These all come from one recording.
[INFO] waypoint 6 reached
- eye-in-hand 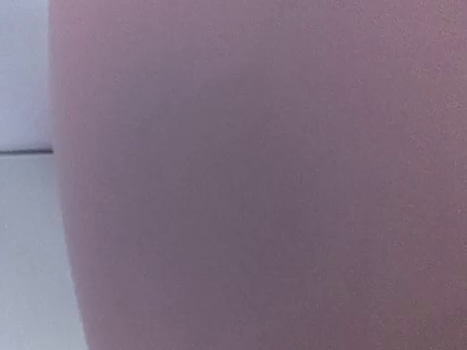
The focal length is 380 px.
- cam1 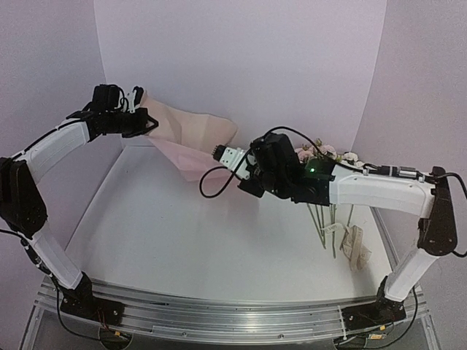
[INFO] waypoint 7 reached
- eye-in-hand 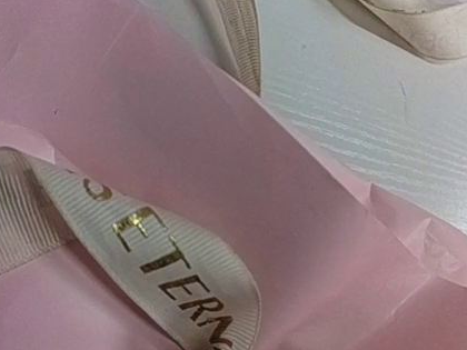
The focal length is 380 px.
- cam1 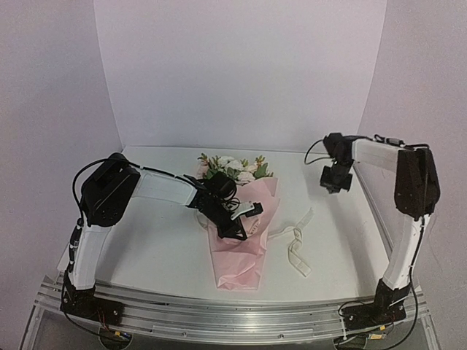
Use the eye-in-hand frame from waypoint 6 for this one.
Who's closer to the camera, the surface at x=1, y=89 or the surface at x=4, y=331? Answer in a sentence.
I'd say the surface at x=4, y=331.
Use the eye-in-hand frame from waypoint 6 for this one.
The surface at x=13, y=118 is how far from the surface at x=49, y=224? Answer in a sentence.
I'd say 14 cm.
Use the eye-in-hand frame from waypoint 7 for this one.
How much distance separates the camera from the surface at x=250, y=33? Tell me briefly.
Looks like 12 cm.
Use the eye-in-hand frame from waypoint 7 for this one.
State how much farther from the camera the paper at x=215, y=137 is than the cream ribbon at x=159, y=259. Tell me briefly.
About 2 cm further away.
